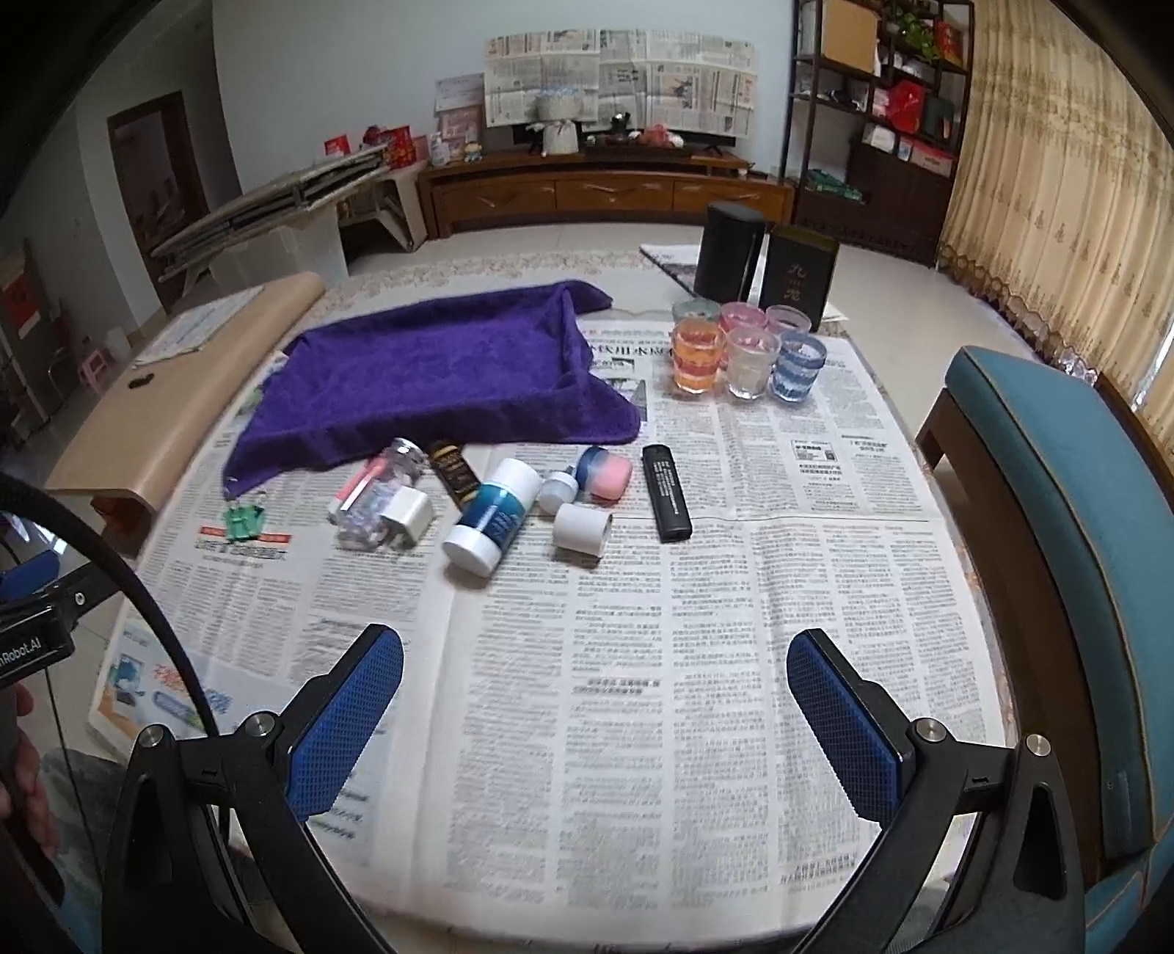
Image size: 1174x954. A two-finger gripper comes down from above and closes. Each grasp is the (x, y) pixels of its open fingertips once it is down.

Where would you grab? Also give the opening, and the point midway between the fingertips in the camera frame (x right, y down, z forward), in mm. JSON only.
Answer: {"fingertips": [[347, 478], [421, 484]], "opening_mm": 72, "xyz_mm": [-167, -16, 326]}

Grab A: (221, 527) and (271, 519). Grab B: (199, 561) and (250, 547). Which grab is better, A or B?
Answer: A

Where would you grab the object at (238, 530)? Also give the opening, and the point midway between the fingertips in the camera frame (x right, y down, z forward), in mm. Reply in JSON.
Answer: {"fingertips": [[217, 535], [272, 516]], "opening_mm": 68, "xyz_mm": [-304, 21, 304]}

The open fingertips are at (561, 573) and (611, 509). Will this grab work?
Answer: Yes

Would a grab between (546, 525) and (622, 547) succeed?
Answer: Yes

